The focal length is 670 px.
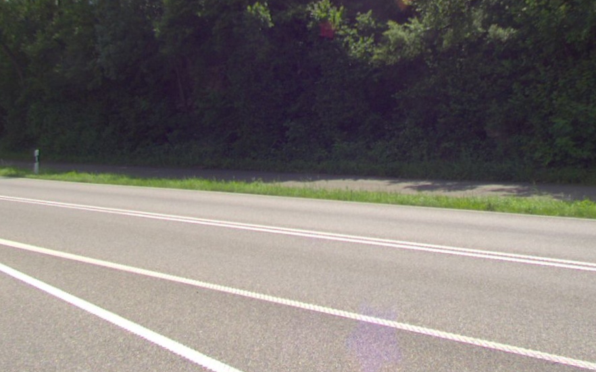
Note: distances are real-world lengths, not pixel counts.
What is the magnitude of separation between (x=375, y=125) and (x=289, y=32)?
207 inches

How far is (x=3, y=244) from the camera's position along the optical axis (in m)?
9.60

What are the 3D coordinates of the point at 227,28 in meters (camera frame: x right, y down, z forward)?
(-2.80, -6.08, 26.42)

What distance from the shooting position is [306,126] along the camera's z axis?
86.8ft

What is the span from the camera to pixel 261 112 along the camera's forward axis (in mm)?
27649

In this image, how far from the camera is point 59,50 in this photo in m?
38.9

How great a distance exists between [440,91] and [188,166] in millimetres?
12662

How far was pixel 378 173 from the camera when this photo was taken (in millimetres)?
22892

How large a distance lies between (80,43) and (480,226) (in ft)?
98.4

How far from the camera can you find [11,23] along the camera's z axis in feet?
139

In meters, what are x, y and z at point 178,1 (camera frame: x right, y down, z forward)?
(-4.89, -7.39, 27.24)

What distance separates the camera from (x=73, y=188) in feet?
67.4

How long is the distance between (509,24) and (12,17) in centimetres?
3390

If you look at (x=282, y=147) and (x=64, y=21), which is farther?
(x=64, y=21)

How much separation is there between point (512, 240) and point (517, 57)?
1369 centimetres

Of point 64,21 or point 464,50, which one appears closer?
point 464,50

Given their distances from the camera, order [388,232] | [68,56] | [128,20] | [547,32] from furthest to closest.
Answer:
[68,56] > [128,20] > [547,32] > [388,232]

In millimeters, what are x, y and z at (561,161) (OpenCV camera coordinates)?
(7525, -670, 19100)

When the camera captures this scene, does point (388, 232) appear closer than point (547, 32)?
Yes

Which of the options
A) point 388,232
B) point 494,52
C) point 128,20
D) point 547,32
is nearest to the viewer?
point 388,232

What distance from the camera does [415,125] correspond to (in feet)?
76.3

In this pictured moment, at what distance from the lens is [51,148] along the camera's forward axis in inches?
1620

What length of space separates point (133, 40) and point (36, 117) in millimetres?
15080
